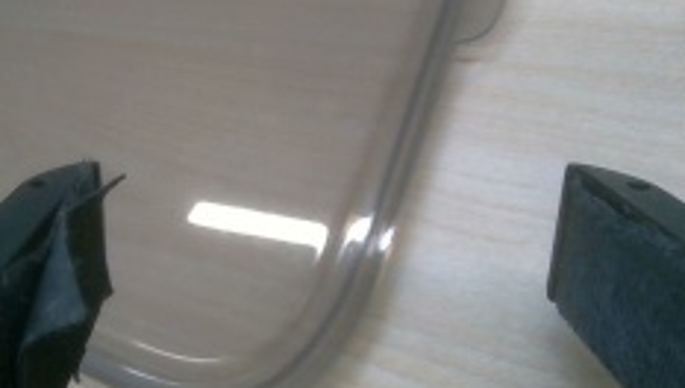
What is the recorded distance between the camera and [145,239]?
0.162 meters

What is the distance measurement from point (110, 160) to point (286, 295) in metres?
0.072

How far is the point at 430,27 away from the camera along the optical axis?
0.532 feet

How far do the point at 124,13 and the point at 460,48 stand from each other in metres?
0.114

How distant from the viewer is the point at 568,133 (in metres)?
0.141

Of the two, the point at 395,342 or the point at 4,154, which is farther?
the point at 4,154

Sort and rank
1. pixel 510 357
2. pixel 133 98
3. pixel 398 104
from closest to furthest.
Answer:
pixel 510 357
pixel 398 104
pixel 133 98

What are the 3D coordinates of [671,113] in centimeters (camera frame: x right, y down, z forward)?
(6.6, -1.7, 13.6)

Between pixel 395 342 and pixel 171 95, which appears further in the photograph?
pixel 171 95

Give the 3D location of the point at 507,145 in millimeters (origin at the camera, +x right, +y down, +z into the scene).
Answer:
(35, -11, 144)

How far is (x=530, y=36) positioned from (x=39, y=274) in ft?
0.401

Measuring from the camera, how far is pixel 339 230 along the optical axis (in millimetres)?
146

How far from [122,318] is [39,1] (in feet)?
0.441

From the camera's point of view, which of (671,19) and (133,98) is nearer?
(671,19)

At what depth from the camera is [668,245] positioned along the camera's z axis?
76mm

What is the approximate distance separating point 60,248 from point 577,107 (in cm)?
11.1

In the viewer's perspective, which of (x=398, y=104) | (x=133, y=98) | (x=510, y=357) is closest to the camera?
(x=510, y=357)

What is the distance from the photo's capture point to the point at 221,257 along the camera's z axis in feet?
0.500

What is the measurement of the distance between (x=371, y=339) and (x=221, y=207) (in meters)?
0.051

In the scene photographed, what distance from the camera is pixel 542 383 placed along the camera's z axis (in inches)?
4.82

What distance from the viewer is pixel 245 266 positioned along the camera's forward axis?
0.149m

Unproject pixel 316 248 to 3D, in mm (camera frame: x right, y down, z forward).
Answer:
(-6, 12, 146)

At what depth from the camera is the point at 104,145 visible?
181 mm
